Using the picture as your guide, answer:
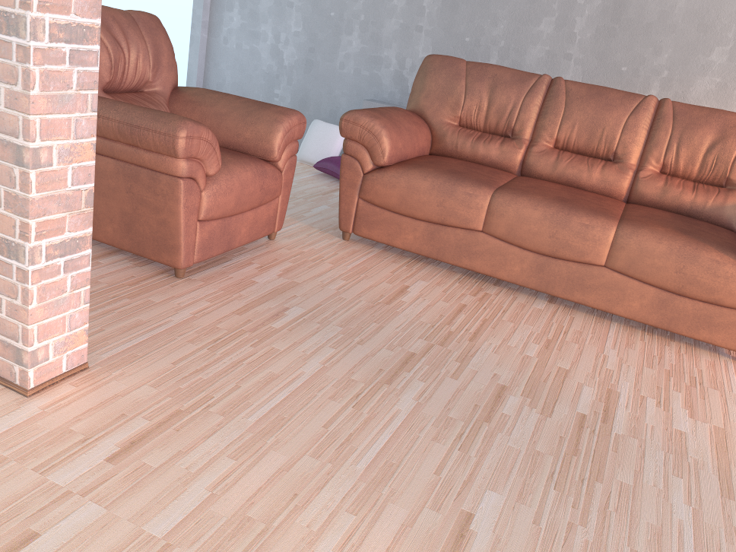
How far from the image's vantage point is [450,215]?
3152mm

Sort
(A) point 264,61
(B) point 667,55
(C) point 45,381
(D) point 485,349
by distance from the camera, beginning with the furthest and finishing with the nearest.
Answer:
(A) point 264,61 → (B) point 667,55 → (D) point 485,349 → (C) point 45,381

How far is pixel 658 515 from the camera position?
1.76m

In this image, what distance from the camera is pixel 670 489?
6.19ft

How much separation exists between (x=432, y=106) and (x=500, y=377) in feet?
6.38

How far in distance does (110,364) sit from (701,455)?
181 cm

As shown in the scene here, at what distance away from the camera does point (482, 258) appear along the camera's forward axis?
10.4ft

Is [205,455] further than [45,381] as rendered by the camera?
No

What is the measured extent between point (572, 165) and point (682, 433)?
1663mm

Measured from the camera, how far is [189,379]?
197cm

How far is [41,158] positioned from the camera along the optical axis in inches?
61.4

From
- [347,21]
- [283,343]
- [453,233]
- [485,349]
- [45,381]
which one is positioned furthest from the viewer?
[347,21]

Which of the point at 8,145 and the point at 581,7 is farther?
the point at 581,7

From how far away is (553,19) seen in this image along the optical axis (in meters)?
4.38

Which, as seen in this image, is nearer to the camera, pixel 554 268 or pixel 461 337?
pixel 461 337

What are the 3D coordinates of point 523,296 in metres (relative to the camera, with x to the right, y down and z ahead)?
(0.73, 0.09, 3.16)

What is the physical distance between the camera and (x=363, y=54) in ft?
16.2

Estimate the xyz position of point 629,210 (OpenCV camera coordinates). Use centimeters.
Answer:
(124, -31, 319)

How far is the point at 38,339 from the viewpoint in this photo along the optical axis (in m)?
1.72

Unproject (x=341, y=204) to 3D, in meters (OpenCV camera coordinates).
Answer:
(-0.13, -0.36, 3.38)

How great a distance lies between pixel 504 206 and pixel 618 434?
1248 mm

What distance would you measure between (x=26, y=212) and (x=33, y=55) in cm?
36

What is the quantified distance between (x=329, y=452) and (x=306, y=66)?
3991 millimetres
